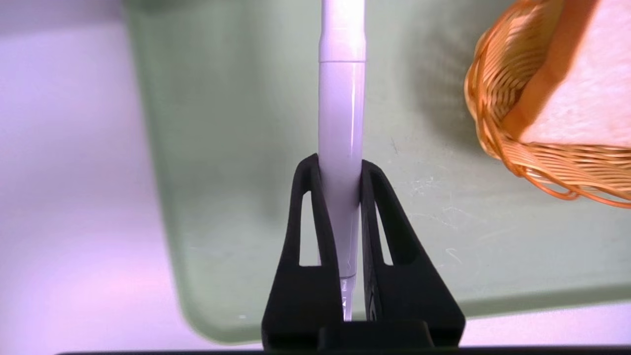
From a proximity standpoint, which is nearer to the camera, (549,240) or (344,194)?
(344,194)

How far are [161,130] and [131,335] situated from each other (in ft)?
0.512

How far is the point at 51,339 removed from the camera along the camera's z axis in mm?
238

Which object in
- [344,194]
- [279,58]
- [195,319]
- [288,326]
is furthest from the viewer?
[195,319]

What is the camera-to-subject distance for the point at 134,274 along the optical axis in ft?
0.756

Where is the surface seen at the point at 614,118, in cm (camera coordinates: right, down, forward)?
(15.9, -3.2, 16.8)

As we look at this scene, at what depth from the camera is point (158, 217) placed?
0.225m

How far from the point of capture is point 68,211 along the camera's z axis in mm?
224

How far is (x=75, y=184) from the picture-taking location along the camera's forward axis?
22.2 cm

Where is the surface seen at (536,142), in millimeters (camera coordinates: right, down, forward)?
(125, -21, 178)

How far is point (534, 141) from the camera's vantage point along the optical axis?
0.177 m

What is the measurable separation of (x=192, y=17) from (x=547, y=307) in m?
0.320

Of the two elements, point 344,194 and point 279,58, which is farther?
point 279,58

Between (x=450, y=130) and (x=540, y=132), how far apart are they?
0.052 m

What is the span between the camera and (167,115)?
0.212m

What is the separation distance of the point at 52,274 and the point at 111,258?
0.155ft

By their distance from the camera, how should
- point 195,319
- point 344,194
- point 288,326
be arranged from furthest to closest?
point 195,319 > point 344,194 > point 288,326

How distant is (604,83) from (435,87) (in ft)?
0.276

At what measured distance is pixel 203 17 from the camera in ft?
0.668

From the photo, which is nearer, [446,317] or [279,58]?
[446,317]

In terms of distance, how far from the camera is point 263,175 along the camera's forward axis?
21.7cm

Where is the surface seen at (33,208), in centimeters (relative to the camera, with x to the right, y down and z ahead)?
(-20.1, 2.0, 22.4)

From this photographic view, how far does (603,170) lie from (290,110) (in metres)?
0.188
